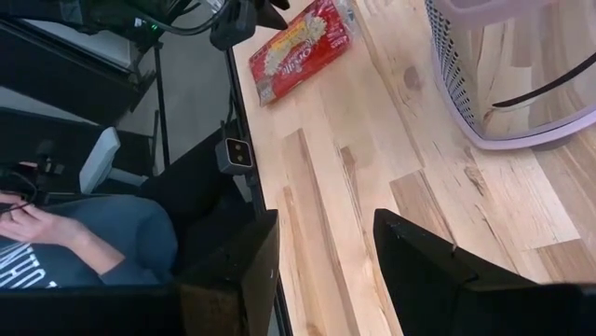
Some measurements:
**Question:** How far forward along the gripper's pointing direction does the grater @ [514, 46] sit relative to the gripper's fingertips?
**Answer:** approximately 6.6 centimetres

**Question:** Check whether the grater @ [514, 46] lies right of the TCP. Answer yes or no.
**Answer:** yes

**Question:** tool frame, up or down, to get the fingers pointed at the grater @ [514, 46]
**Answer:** up

